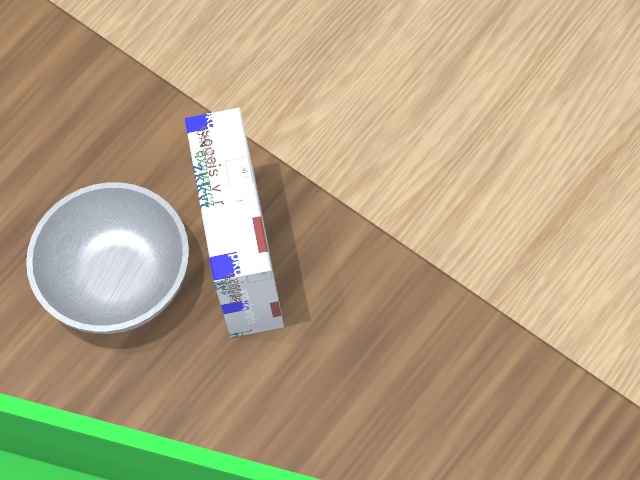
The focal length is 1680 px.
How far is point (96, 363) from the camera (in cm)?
83.0
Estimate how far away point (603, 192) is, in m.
1.553
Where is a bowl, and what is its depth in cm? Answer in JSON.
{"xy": [108, 258], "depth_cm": 84.9}
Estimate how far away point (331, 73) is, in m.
1.624
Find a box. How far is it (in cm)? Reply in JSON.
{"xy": [233, 222], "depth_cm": 77.8}
